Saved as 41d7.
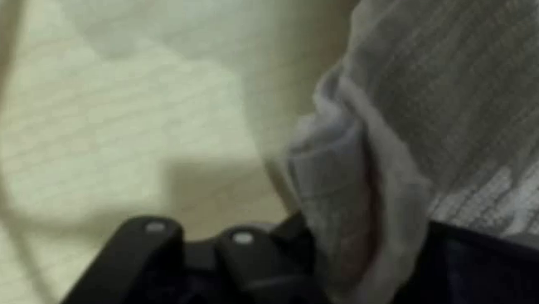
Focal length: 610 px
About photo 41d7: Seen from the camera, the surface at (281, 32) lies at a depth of 188mm.
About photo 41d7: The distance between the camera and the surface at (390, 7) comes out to 171mm.
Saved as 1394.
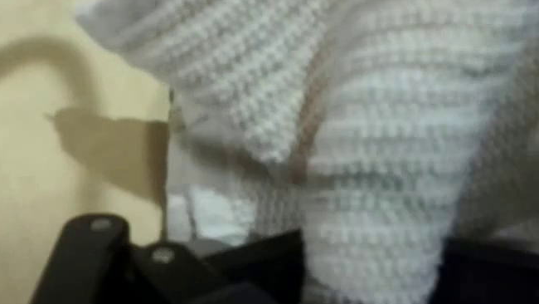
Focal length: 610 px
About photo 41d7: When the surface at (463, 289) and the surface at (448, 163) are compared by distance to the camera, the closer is the surface at (463, 289).
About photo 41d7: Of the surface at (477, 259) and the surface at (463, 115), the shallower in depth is the surface at (477, 259).
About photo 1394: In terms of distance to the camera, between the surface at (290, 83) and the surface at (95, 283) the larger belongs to the surface at (290, 83).
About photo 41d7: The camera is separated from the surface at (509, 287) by 129mm.
